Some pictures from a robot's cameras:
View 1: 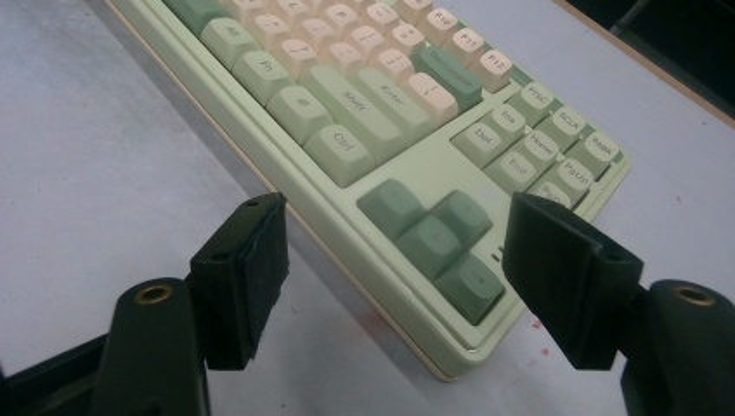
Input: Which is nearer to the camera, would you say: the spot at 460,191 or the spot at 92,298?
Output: spot at 92,298
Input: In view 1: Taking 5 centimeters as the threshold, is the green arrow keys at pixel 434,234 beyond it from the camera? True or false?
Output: True
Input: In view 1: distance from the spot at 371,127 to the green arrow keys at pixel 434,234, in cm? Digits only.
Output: 4.9
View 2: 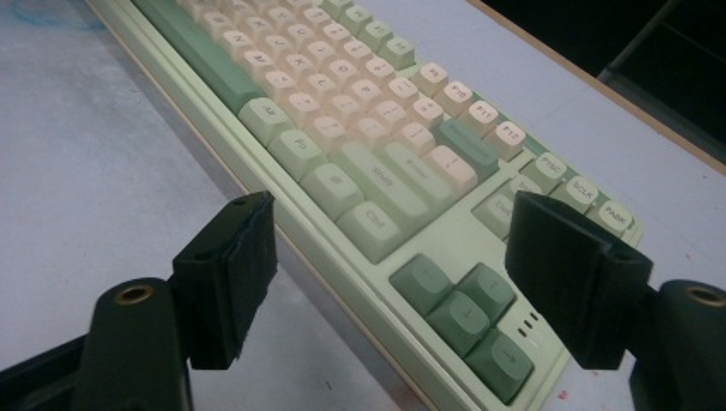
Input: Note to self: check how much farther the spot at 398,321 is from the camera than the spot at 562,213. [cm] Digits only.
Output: 4.7
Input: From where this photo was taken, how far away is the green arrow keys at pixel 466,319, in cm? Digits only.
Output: 12.9
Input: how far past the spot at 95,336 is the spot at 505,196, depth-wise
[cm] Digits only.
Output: 11.7
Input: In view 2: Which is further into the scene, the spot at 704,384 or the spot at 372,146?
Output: spot at 372,146
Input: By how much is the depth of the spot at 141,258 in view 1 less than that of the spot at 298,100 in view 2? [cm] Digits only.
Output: 5.3
